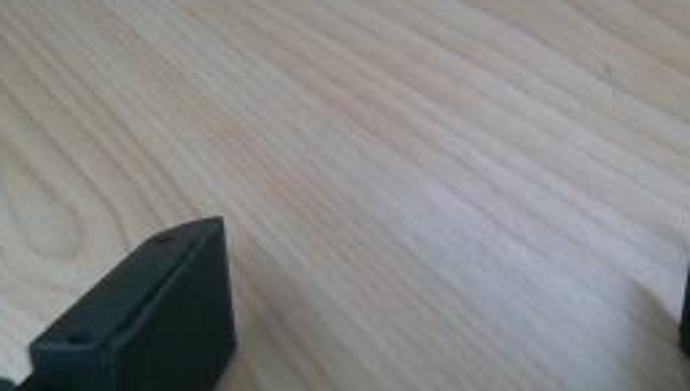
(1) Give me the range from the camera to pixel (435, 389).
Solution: 9.7 centimetres
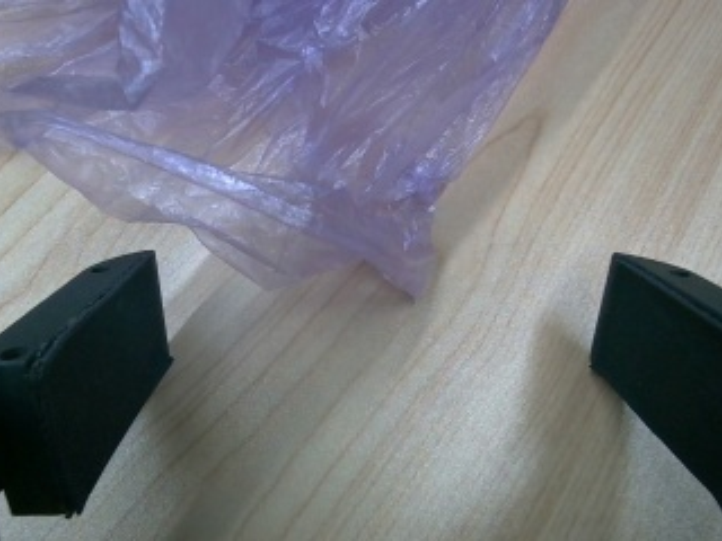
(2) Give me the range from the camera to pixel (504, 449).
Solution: 9.3 centimetres
